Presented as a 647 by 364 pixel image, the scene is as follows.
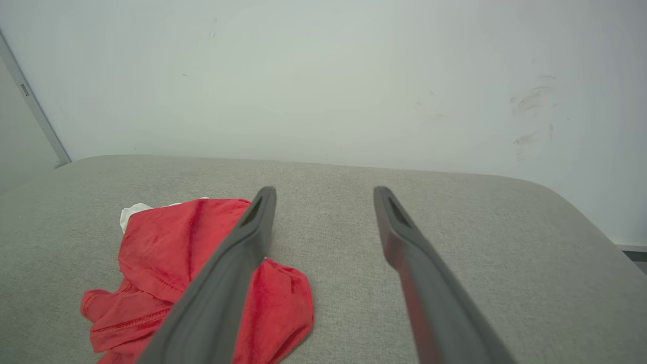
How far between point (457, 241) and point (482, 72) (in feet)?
1.354

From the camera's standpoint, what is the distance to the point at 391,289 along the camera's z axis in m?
0.261

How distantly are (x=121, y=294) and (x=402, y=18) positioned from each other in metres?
0.623

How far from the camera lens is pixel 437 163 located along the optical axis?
0.648m

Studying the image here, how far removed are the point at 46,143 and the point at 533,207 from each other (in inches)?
54.62

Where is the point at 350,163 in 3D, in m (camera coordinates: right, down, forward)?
(0.077, -0.042, 0.691)

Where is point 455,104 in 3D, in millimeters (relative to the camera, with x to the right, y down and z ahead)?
(307, -170, 571)

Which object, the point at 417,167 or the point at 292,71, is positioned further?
the point at 417,167

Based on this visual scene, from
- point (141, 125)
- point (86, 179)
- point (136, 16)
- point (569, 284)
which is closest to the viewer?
point (569, 284)

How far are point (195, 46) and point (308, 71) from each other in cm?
29.0

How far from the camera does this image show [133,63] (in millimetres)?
655

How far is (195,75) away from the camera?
0.641 metres

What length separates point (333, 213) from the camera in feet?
1.198

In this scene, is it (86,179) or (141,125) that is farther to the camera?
(141,125)

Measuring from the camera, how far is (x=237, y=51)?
595 mm

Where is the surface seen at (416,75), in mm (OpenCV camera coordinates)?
(211, -231, 553)

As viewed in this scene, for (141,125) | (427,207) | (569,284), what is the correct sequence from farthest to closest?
(141,125) → (427,207) → (569,284)

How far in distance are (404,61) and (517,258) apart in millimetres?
438

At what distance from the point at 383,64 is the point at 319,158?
0.288 m

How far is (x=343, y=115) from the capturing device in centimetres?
62.7

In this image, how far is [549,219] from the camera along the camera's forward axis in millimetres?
366

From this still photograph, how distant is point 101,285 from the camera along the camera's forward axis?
0.271 metres

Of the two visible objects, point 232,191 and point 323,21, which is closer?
point 232,191
